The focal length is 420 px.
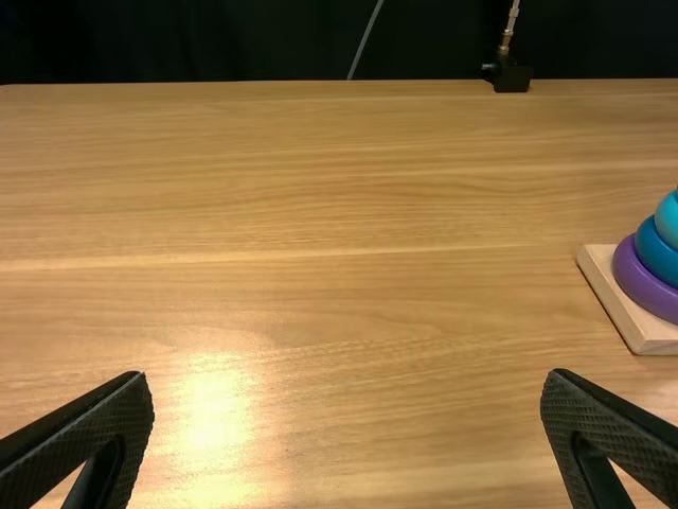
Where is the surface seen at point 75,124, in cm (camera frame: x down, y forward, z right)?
(-14.4, 46.3, -30.2)

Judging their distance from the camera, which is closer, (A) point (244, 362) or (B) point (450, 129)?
(A) point (244, 362)

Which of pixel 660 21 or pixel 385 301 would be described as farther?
pixel 660 21

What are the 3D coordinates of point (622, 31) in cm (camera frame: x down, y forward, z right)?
(-33.1, 61.3, 41.8)

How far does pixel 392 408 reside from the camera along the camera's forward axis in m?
0.22

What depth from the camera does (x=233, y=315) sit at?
26.7 centimetres

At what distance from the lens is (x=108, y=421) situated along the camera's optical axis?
6.8cm

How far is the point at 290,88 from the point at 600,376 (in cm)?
48.1

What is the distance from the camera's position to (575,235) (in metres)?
0.33

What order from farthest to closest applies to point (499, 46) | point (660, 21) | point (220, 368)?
point (660, 21) > point (499, 46) > point (220, 368)

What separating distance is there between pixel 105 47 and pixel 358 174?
1.422ft

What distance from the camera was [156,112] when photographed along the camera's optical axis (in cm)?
48.8

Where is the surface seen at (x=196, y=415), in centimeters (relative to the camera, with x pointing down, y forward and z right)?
(8.6, 21.7, -7.7)

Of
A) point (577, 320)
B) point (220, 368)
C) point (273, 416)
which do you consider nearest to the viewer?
point (273, 416)

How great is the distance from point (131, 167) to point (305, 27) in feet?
1.09

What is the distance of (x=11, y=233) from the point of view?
324 mm

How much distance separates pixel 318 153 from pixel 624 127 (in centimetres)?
36.7

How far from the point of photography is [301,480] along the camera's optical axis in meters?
0.19

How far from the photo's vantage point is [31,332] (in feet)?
0.83

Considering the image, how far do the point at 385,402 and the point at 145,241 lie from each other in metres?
0.22

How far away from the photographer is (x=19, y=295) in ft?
0.91

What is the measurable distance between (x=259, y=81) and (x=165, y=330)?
18.19 inches

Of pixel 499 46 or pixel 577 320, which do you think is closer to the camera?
pixel 577 320
